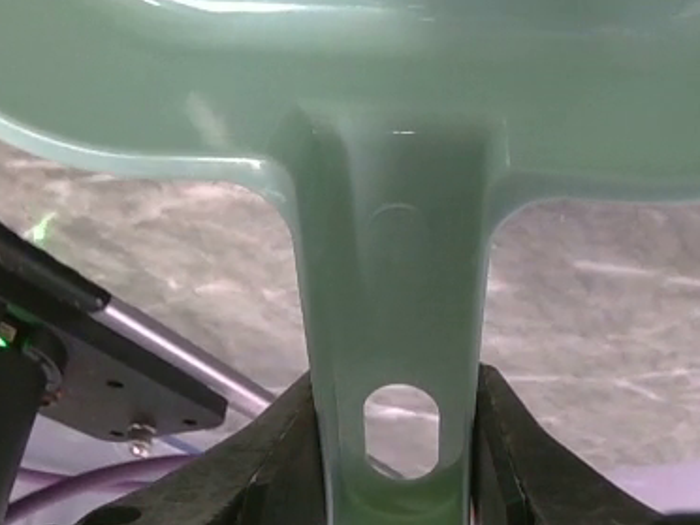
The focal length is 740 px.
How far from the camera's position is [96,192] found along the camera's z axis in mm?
198

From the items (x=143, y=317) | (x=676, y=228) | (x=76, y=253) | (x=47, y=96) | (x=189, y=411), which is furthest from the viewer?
(x=189, y=411)

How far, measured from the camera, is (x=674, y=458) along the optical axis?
335 millimetres

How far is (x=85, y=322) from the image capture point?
0.837 ft

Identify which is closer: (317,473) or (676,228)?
(317,473)

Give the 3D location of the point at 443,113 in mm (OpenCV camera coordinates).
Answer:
(12, -19, 96)

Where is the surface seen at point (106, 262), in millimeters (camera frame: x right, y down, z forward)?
(-71, 0, 227)

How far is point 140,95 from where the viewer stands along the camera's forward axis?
104 mm

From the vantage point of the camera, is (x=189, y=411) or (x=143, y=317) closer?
(x=143, y=317)

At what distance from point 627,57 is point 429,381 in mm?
56

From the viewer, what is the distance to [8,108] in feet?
0.32

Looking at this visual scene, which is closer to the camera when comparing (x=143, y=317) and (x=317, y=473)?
(x=317, y=473)

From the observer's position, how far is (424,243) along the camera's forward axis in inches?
3.96

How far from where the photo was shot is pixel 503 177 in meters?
0.09

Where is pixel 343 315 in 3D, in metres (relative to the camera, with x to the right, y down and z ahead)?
(-0.001, 0.008, 0.107)

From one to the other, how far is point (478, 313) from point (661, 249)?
112 mm

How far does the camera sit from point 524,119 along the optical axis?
9.8 centimetres

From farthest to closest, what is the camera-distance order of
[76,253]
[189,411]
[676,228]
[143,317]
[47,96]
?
[189,411] → [143,317] → [76,253] → [676,228] → [47,96]

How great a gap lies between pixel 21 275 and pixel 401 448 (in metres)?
0.18

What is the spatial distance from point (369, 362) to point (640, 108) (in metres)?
0.05

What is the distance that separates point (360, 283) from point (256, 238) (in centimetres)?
10.8

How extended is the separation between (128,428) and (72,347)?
0.249 feet

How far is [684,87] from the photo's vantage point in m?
0.10
